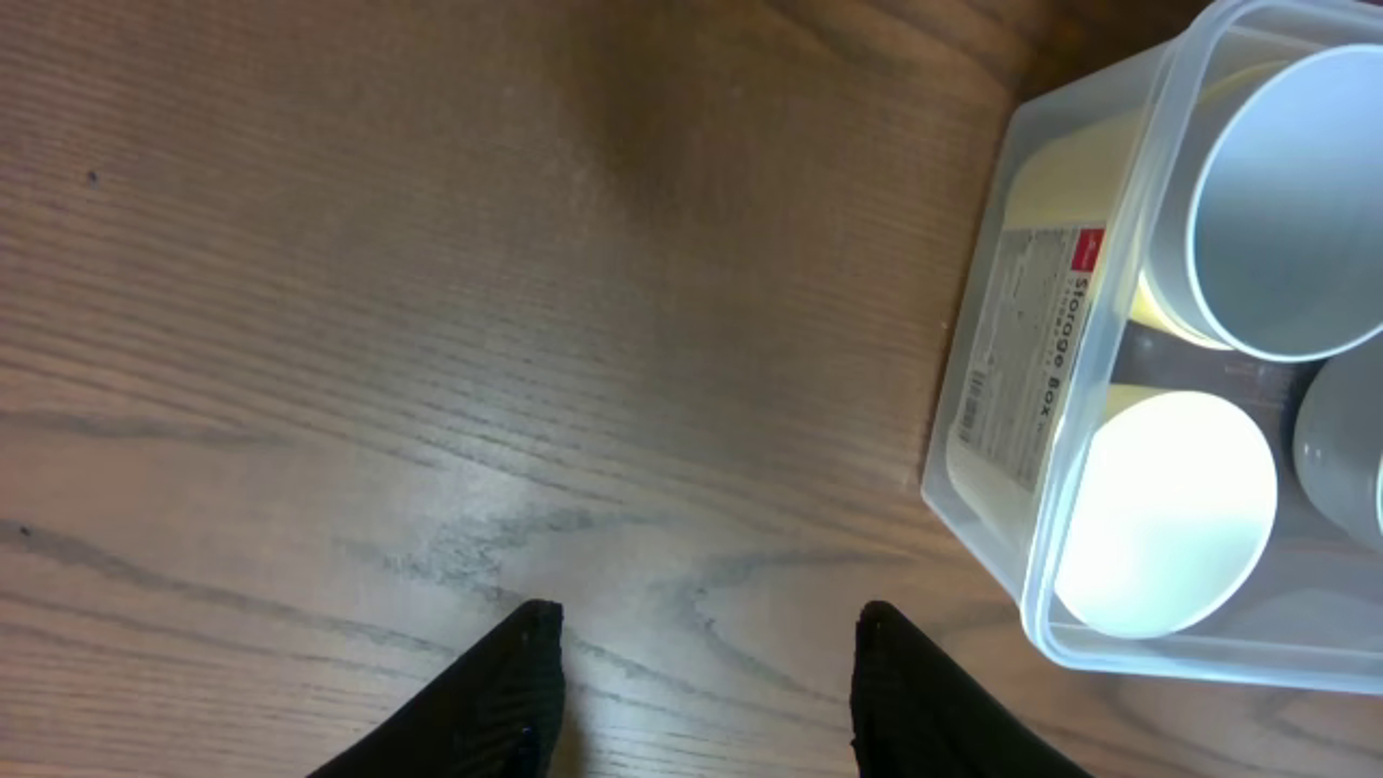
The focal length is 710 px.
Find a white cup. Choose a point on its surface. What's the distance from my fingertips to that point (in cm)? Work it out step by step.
Where the fingertips would meet: pixel (689, 645), depth ~ 9.5 cm
White cup: pixel (1174, 511), depth ~ 20.7 cm
Forward = object depth - fingertip depth = 20.7 - 9.5 = 11.2 cm
Right of the fingertips ~ 14.3 cm
Down from the fingertips ~ 0.0 cm
Straight-line distance = sqrt(forward**2 + right**2 + down**2) = sqrt(11.2**2 + 14.3**2 + 0.0**2) = 18.2 cm
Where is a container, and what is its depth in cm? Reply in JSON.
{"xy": [1049, 338], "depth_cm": 20.4}
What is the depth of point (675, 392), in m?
0.270
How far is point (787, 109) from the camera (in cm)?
25.2
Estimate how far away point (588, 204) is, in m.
0.249
